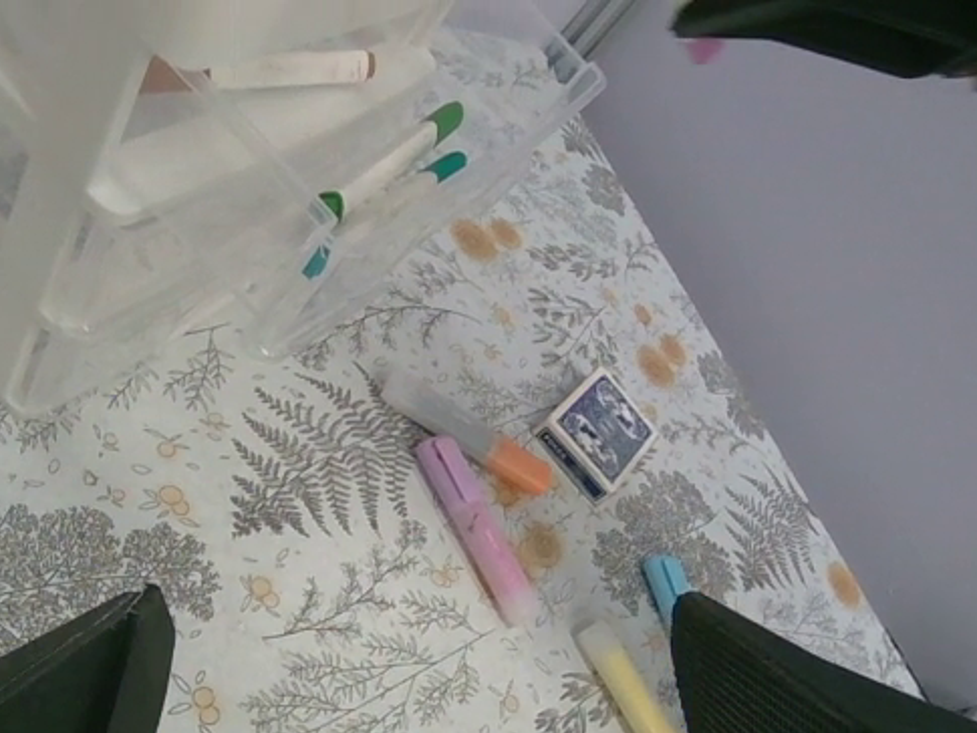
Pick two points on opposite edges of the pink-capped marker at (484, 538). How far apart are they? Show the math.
Physical span ≈ 11.9 cm
Edge pixels: (430, 440), (532, 623)
Span in pixels = sqrt((532 - 430)^2 + (623 - 440)^2) = 210 px
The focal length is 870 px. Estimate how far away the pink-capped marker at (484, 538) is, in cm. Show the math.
Distance from the camera = focal length * physical span / span in pixels = 870 * 11.9 / 210 = 49.3 cm
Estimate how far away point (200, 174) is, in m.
0.31
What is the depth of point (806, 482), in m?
0.82
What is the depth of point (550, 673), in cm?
48.8
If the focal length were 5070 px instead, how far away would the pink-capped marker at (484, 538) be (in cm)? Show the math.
Distance from the camera = focal length * physical span / span in pixels = 5070 * 11.9 / 210 = 287.3 cm
